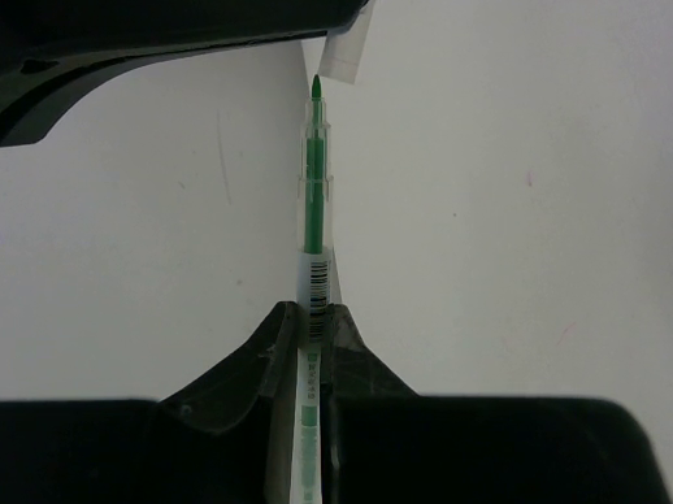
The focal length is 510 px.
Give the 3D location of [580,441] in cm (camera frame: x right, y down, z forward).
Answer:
(1.6, 1.2, 3.3)

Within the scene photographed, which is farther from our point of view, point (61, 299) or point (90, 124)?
point (90, 124)

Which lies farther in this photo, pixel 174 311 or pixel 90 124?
pixel 90 124

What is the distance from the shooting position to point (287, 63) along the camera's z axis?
0.902 m

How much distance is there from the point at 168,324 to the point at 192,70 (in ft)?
1.415

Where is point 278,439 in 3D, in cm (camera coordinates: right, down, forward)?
(-1.1, 3.5, 9.4)

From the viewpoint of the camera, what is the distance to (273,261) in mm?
774

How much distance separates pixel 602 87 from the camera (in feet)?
0.810

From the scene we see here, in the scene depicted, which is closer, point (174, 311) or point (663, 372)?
point (663, 372)

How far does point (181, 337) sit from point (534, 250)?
1.769 ft

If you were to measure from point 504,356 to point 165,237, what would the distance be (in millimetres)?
559

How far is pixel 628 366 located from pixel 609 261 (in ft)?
0.166

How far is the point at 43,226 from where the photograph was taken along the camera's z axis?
71.2 centimetres

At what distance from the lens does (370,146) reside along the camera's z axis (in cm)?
56.6

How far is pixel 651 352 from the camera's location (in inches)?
8.87

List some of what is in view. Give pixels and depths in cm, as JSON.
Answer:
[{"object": "green pen", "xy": [316, 189], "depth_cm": 13.1}]

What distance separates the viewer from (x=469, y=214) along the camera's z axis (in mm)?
372

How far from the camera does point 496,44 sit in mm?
328
